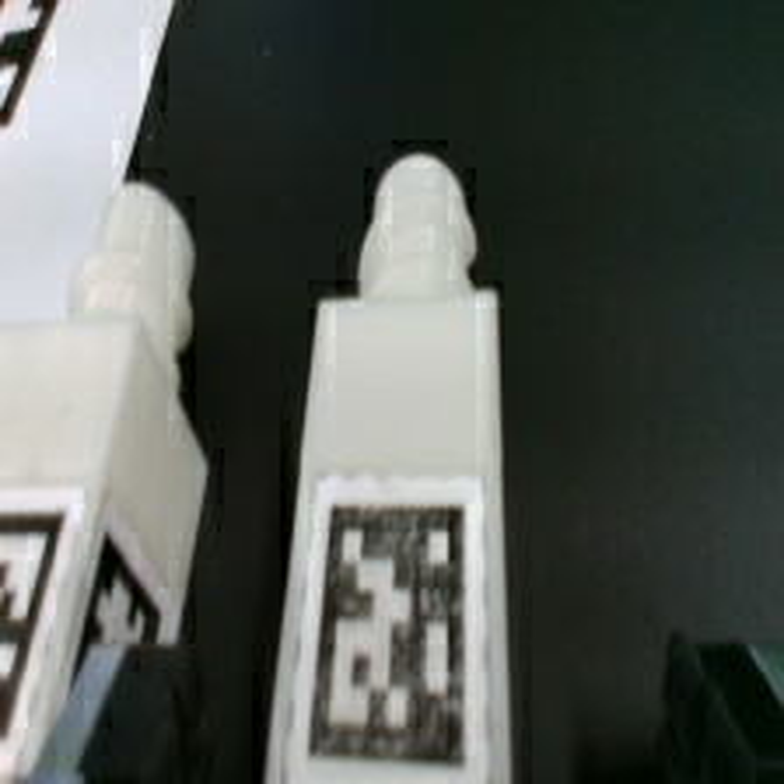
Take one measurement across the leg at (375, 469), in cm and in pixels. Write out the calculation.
True span ≈ 2.8 cm
Edges: (302, 469), (498, 469)
Apparent span = 498 − 302 = 196 px
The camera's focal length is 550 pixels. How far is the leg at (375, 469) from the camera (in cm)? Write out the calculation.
Depth = focal length × true span / apparent span = 550 × 2.8 / 196 = 7.9 cm
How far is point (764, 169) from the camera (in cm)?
13.1
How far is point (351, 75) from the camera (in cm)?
16.1
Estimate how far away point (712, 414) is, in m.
0.111
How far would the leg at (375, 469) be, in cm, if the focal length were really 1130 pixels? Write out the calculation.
Depth = focal length × true span / apparent span = 1130 × 2.8 / 196 = 16.1 cm
